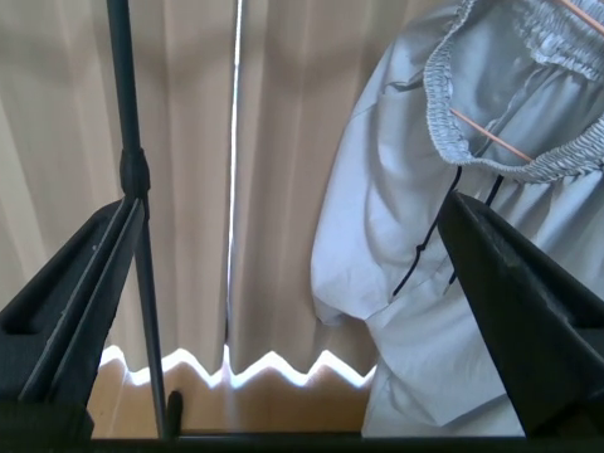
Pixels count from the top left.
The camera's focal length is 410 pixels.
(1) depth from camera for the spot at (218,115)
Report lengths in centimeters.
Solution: Somewhere near 63.6 cm.
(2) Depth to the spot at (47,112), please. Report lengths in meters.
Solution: Roughly 0.603 m from the viewpoint.
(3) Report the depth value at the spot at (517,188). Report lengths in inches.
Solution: Depth: 15.0 in.
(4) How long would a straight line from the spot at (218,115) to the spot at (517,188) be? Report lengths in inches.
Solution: I'd say 17.1 in.
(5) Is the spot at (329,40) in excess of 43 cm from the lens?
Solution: Yes
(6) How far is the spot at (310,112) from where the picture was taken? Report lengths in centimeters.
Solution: Depth: 65.8 cm.
